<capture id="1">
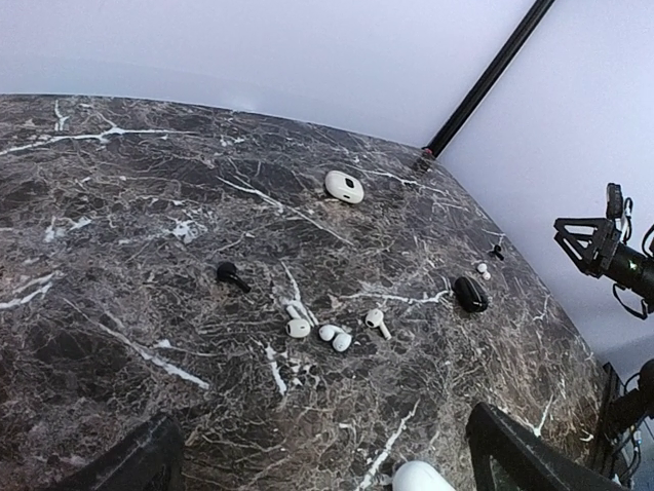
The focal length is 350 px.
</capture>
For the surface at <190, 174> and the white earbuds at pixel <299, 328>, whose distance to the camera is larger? The surface at <190, 174>.
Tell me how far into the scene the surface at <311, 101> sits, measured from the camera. About 24 in.
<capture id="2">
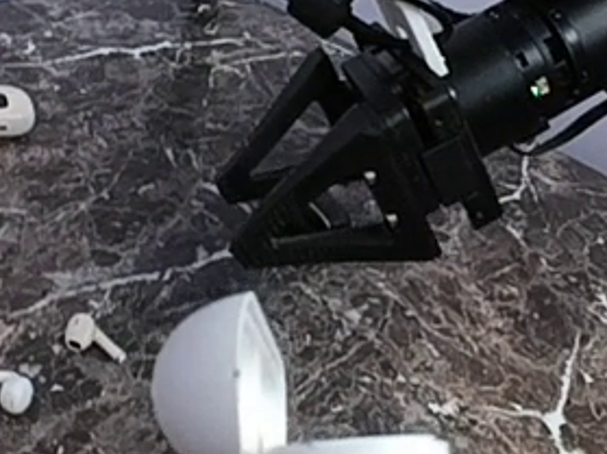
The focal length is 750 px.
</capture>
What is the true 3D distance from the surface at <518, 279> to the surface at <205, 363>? About 18 in.
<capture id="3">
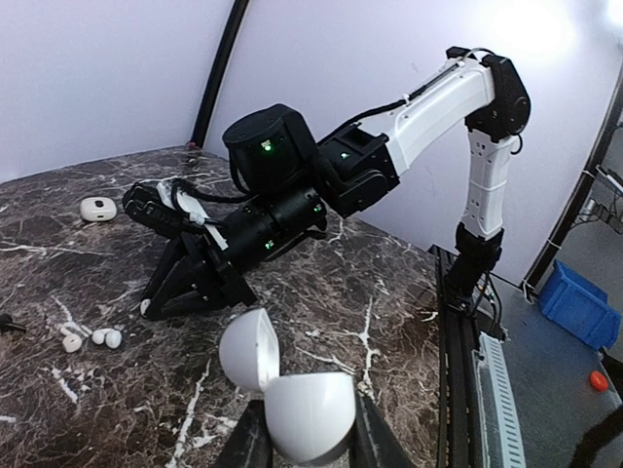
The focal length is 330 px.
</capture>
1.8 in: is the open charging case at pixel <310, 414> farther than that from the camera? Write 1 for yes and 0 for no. 1
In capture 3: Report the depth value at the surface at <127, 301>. About 12 in.
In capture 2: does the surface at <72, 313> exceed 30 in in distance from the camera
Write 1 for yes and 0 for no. 0
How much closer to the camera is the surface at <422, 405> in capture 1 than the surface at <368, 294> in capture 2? 7 in.
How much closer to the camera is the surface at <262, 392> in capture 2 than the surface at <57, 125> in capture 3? 15 in.
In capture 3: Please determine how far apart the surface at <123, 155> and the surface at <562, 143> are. About 40 in.
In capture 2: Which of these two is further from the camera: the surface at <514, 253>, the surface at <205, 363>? The surface at <514, 253>.
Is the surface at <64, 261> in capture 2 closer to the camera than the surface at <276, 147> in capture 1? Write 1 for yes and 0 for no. 1
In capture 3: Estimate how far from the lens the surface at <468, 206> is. About 20 in.
